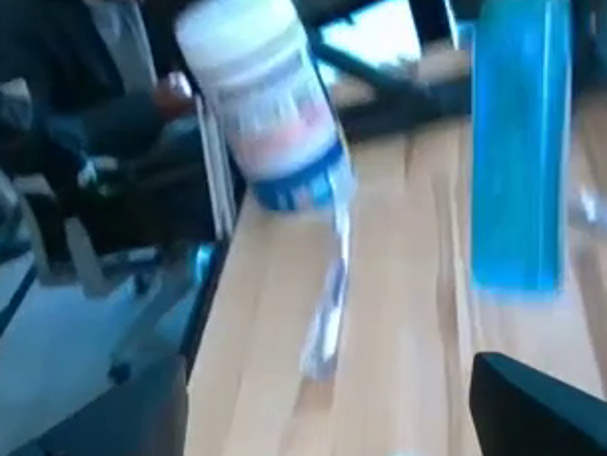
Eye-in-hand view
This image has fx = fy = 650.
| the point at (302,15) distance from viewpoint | 95.4 centimeters |
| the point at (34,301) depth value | 230.7 centimeters |
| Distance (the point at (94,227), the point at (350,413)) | 111.4 centimeters |
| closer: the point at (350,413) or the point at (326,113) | The point at (350,413) |
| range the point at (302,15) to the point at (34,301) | 176.4 centimeters |
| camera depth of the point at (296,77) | 57.4 centimeters |
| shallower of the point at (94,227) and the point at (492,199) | The point at (492,199) |
